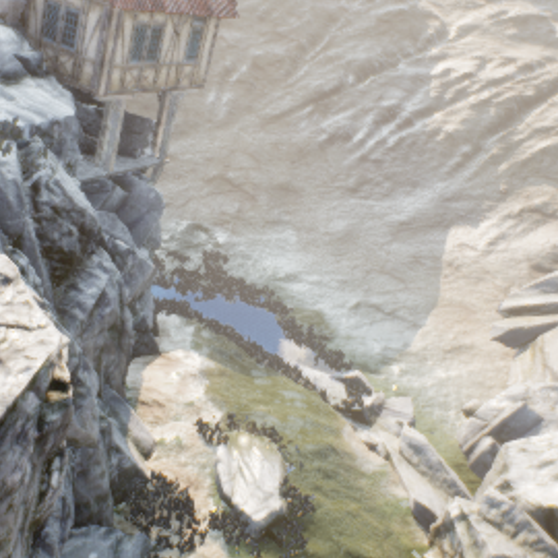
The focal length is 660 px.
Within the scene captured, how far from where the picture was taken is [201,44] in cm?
2465

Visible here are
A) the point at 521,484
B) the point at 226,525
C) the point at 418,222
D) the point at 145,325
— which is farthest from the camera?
the point at 418,222

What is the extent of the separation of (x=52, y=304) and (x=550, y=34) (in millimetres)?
56450

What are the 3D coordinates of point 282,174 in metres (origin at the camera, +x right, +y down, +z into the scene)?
(0.08, -6.85, 42.21)

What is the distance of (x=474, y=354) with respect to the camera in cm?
3116

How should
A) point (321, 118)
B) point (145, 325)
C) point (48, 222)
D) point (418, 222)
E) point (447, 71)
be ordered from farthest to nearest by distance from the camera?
point (447, 71) > point (321, 118) > point (418, 222) > point (145, 325) > point (48, 222)

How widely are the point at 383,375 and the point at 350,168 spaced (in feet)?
58.9

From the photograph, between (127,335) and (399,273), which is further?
(399,273)

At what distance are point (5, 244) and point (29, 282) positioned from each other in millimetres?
872

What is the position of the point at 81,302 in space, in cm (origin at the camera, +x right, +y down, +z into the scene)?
(-493, 54, 1613)

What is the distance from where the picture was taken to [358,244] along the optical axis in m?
38.0

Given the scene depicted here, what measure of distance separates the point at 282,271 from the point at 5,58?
62.5 feet

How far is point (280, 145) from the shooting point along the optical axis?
1736 inches

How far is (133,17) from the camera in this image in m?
20.7

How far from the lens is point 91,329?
53.2ft

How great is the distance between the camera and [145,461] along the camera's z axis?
59.2 feet

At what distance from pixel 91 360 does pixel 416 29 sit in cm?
4890

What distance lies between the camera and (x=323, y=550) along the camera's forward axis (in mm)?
18362

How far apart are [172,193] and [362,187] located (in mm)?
12086

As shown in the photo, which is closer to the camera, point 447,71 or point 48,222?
point 48,222

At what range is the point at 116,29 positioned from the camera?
20.2 m

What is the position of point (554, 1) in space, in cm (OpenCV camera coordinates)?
(2601, -2666, 6313)

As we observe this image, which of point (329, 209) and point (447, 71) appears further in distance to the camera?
point (447, 71)
